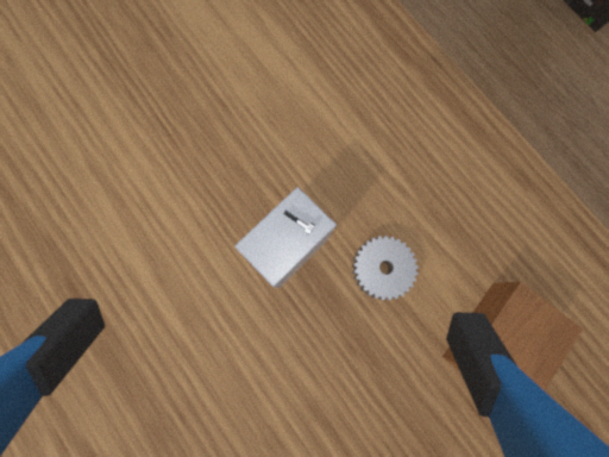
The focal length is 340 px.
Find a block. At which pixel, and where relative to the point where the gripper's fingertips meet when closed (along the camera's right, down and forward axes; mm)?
(527,330), offset (180, 57, 181)

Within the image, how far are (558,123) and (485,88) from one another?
0.25 meters

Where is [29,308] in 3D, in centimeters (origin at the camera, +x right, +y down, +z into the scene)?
(-24.1, 7.0, 29.3)

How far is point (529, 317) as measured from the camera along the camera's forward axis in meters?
0.26

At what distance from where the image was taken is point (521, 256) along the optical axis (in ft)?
1.02

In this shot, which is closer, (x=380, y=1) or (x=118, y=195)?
(x=118, y=195)

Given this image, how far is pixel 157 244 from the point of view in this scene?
306 millimetres

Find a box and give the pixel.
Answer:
[286, 238]

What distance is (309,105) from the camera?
1.096 ft

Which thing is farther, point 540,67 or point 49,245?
point 540,67

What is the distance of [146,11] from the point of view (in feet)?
1.15

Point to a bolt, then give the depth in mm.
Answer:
(300, 223), 230 mm

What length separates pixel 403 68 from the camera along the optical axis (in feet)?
1.13

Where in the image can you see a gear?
(394, 262)

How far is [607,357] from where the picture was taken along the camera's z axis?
11.62 inches

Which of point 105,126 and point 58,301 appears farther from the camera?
point 105,126

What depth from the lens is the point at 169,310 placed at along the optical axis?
0.30 metres

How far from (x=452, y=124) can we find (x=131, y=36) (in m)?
0.34

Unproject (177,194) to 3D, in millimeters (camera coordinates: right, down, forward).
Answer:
(-119, -32, 315)

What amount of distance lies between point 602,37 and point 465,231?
132.1cm

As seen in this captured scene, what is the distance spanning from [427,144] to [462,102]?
0.193ft
